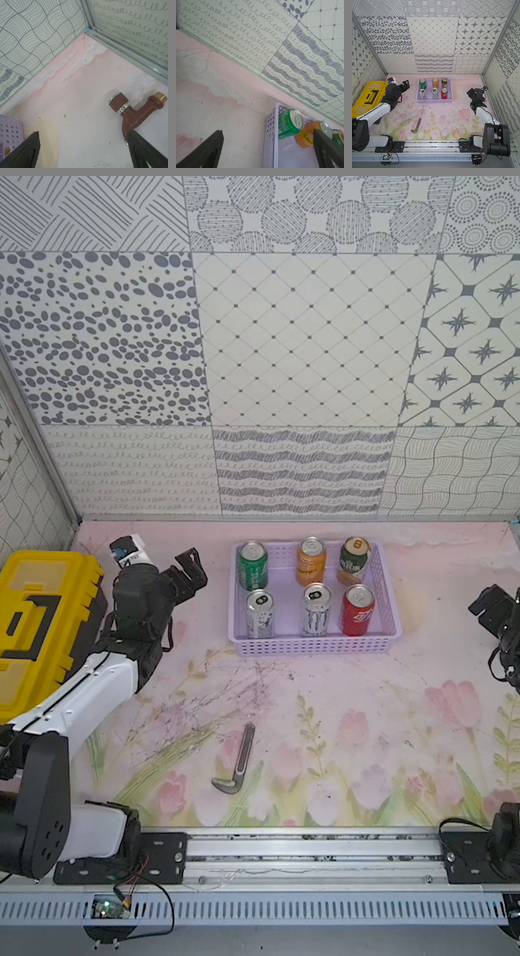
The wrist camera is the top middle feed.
Where does the green can at x=289, y=125 sit, left or right, with respect to the gripper?
[A] left
[B] right
B
In gripper-forward terms, how far away is the green can at x=289, y=125 from the tips?
[A] 4.4 in
[B] 6.6 in
A
Along the approach direction, how far is the basket at x=270, y=127 past the fingertips?
[A] 2.7 in
[B] 5.4 in
B
left/right distance from the fingertips to the basket at x=270, y=127
0.3 in right
